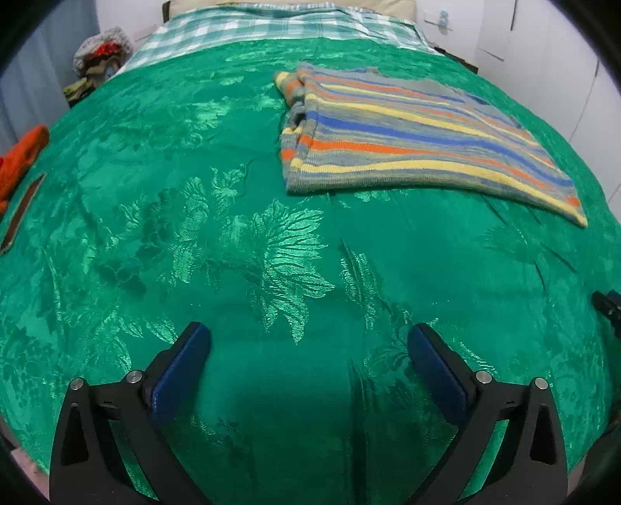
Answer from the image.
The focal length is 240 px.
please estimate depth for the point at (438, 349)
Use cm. 8.1 centimeters.
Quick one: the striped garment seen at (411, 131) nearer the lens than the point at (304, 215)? Nope.
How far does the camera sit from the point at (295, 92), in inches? 8.1 inches.
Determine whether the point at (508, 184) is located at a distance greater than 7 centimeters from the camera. Yep.
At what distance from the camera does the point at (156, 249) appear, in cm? 13.0 centimeters.
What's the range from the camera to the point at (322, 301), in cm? 11.7 centimeters.
